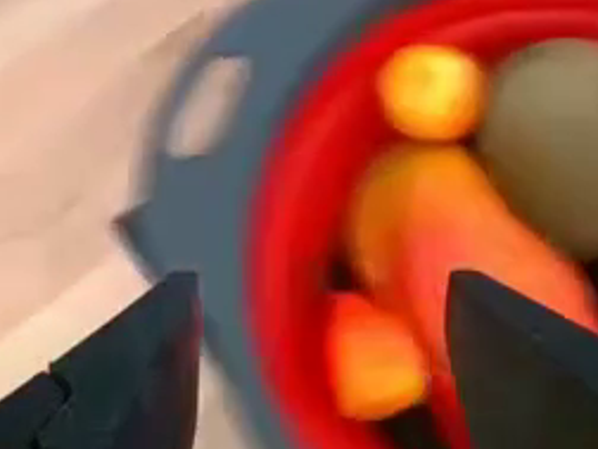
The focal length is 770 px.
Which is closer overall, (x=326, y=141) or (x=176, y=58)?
(x=326, y=141)

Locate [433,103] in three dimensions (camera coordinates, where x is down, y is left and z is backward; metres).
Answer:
(-0.035, -0.039, -0.225)

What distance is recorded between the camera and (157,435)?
0.079 meters

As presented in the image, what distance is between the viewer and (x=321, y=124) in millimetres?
223

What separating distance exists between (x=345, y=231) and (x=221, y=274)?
5.6cm

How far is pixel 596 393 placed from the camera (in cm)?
7.2

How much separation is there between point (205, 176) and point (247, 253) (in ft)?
0.078

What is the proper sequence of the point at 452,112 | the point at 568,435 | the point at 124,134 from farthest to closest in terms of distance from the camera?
the point at 124,134, the point at 452,112, the point at 568,435

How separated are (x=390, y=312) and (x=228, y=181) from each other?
6.1 centimetres

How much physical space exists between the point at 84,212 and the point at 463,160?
0.852 ft

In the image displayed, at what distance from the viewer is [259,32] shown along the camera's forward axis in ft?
0.710

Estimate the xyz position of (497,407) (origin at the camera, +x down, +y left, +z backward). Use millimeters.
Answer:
(21, -23, -92)

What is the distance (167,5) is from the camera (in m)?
0.467

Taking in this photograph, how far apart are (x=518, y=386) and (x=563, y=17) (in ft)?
0.584

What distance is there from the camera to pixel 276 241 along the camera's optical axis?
21.0cm

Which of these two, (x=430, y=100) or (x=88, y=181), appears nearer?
(x=430, y=100)

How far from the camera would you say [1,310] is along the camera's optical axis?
0.414 meters

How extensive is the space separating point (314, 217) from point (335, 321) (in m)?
0.031

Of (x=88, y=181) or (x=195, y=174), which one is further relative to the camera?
(x=88, y=181)

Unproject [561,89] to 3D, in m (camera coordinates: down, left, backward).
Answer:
(-0.039, -0.075, -0.223)

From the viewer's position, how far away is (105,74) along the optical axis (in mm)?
454

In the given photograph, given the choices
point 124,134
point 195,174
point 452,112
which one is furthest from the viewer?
point 124,134

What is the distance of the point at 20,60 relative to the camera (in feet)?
1.506
